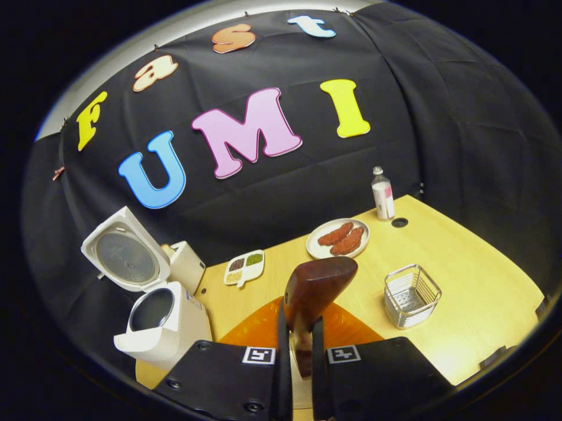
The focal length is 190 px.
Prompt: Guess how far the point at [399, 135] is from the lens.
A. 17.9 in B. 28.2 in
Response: B

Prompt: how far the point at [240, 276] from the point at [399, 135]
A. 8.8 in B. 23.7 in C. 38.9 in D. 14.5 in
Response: C

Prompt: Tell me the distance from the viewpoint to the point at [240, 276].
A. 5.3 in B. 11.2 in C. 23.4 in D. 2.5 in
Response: C

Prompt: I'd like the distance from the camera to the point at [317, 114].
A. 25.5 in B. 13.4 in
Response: A

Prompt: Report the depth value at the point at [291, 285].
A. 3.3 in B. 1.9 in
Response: A

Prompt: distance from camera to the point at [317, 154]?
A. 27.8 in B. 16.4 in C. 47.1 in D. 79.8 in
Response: A

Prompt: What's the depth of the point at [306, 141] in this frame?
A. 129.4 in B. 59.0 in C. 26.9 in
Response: C

